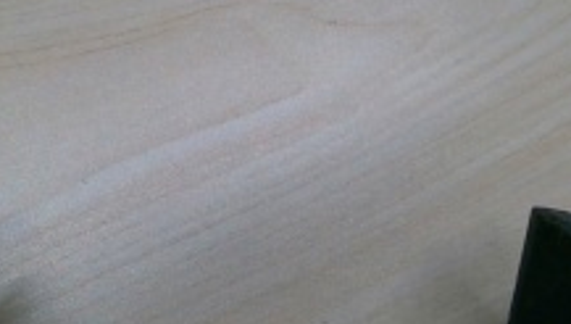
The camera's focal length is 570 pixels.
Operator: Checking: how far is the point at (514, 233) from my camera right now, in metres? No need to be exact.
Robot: About 0.11 metres.
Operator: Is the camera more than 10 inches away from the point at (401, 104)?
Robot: No.
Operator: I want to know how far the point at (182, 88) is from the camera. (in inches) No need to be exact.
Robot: About 5 inches.
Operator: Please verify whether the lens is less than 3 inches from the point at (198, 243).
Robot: No.
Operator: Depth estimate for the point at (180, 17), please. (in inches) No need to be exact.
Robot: About 5 inches.
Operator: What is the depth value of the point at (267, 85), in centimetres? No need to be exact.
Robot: About 12 centimetres.
